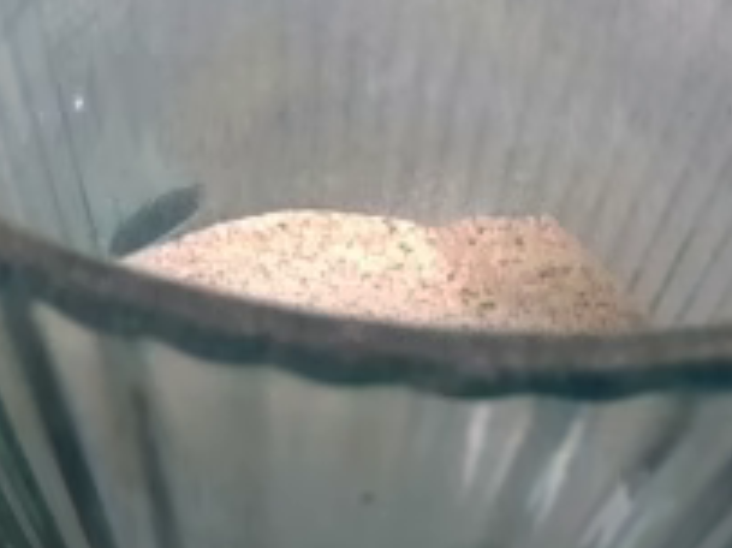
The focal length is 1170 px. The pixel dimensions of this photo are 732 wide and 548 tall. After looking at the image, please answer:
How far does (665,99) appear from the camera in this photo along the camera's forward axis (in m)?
0.127

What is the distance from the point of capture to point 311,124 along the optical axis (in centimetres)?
14.8

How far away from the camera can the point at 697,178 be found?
0.126 meters

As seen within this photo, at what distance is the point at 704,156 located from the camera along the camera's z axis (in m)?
0.124

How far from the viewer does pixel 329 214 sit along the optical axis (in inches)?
6.25

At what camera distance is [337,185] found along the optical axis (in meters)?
0.156

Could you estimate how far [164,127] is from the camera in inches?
5.43

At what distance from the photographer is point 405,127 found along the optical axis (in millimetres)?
148
